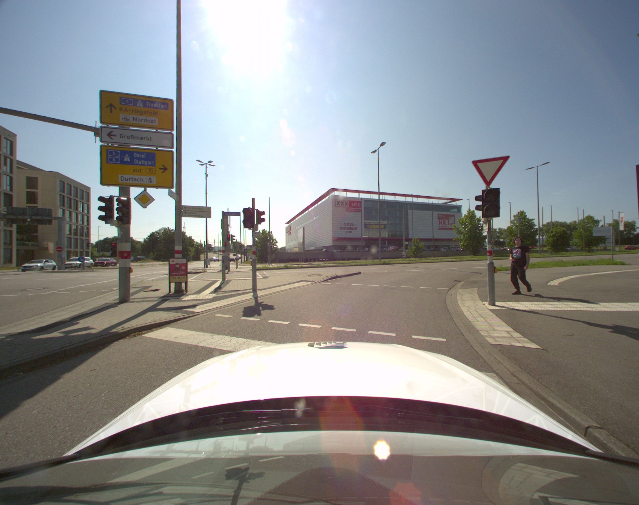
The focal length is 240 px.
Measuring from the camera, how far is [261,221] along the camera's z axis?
30.9 feet

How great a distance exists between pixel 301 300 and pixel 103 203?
257 inches

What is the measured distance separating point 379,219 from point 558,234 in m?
64.5

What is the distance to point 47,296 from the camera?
27.8 feet

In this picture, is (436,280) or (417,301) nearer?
(417,301)

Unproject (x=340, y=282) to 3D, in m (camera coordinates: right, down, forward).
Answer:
(0.77, 1.43, 10.85)

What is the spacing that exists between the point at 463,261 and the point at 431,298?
73.7 feet

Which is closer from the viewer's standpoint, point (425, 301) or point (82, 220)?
point (425, 301)

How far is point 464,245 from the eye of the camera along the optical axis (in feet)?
181

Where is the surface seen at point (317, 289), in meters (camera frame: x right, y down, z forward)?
(-0.27, 1.48, 9.45)

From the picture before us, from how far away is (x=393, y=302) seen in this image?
273 inches

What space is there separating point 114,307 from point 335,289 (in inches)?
270

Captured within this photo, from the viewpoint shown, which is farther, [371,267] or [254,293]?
[371,267]

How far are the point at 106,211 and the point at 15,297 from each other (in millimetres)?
5399

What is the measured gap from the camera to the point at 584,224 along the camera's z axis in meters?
64.9

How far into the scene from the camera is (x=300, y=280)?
38.5 feet

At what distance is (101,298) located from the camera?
802cm

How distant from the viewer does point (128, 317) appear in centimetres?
535

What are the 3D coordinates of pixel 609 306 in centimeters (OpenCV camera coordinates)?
(646, 125, 542)

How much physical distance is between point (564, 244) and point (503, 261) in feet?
185

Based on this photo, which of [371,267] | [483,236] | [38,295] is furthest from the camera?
[483,236]

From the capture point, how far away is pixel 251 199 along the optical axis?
9.09 metres

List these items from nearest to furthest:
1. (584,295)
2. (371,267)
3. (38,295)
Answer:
(584,295)
(38,295)
(371,267)
